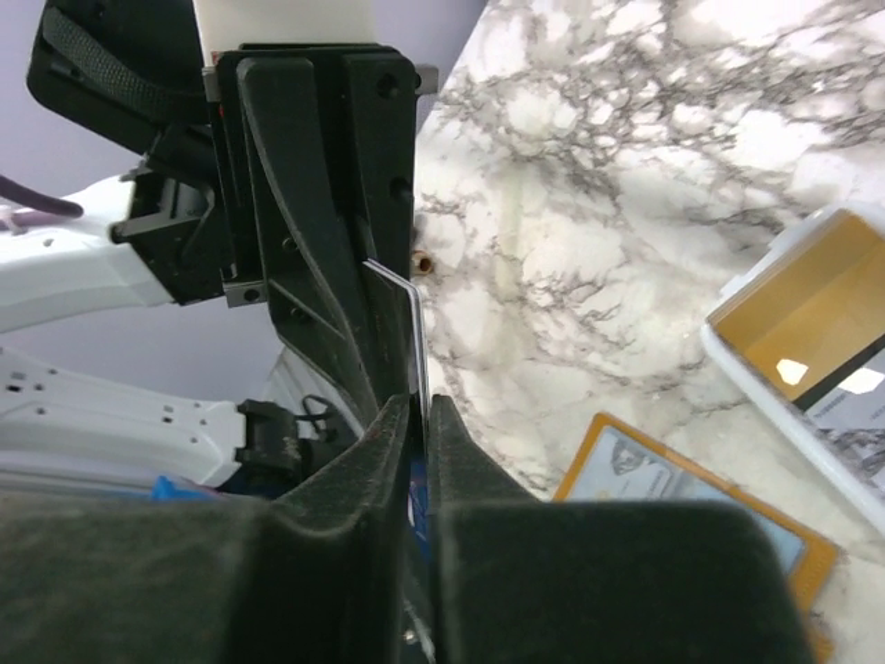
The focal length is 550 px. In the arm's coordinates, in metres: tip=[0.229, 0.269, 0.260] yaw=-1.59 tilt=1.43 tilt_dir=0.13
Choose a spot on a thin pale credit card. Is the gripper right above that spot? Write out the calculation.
Thin pale credit card: pixel (618, 464)
Where the gripper would land: (755, 513)
Error right in the picture ≈ -0.072 m
Error up in the picture ≈ 0.041 m
Picture right, in the arm's axes = (cos(yaw), sin(yaw)) = (cos(-1.59), sin(-1.59)) = (-0.019, -1.000)
Picture up, in the arm's axes = (-sin(yaw), cos(yaw)) = (1.000, -0.019)
Move = error right × picture right + error up × picture up = -0.072 × (-0.019, -1.000) + 0.041 × (1.000, -0.019) = (0.042, 0.071) m
Goal = tip + move = (0.229, 0.269) + (0.042, 0.071) = (0.271, 0.340) m
Distance to move = √(0.042² + 0.071²) = 0.082 m
Lined up (within 0.02 m)? 0.082 ≥ 0.02, so no
